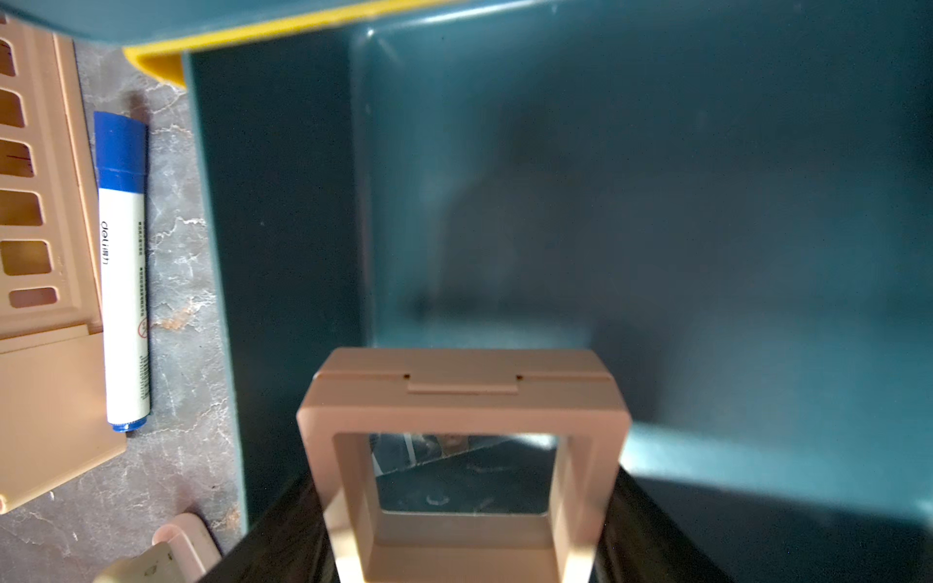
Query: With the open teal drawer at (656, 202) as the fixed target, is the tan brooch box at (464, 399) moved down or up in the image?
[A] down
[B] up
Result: B
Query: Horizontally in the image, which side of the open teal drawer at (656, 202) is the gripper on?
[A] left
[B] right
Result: A
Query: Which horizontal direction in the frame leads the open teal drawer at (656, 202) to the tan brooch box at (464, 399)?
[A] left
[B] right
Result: A
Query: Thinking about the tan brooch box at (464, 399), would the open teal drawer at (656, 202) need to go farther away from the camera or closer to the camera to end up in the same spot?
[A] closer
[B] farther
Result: A
